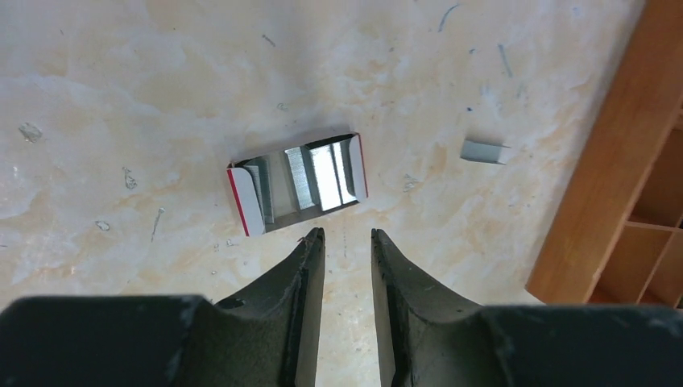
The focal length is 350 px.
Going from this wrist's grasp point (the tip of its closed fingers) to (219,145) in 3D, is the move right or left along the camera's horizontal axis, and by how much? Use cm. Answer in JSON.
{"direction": "left", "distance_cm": 6.3}

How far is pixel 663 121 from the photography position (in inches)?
9.44

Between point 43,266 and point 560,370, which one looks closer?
point 560,370

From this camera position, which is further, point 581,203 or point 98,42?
point 581,203

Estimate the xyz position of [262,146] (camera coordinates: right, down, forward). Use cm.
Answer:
(-4.4, -2.4, 17.9)

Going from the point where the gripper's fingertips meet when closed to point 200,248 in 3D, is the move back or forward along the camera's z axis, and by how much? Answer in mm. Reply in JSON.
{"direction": "forward", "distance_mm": 34}

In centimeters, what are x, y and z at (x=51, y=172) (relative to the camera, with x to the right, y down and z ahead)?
(-12.6, -0.9, 14.6)

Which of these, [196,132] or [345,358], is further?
[345,358]

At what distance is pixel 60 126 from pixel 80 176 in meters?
0.022

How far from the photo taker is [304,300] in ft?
0.262

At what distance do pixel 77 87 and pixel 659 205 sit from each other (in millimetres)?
416

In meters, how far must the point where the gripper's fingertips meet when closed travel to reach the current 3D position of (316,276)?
0.043

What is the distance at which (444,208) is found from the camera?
24.4 cm

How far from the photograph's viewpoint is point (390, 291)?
88mm

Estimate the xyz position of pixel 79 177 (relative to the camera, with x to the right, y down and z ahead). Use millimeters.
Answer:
(-117, -7, 151)

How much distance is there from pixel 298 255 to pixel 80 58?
0.120 m

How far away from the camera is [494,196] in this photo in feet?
0.857

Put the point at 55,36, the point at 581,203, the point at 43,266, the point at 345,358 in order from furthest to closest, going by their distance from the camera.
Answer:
1. the point at 581,203
2. the point at 345,358
3. the point at 43,266
4. the point at 55,36

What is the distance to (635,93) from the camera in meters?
0.257

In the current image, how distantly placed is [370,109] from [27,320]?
18.0 cm

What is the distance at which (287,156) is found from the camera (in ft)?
0.610

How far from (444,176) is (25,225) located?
0.735 ft

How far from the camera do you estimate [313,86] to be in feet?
0.589

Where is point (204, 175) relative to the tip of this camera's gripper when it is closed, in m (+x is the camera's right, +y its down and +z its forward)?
(-0.070, -0.028, 0.022)

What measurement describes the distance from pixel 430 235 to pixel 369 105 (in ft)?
0.347

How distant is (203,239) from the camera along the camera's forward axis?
0.597 feet

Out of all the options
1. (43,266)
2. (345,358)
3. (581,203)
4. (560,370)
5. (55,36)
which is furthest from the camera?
(581,203)
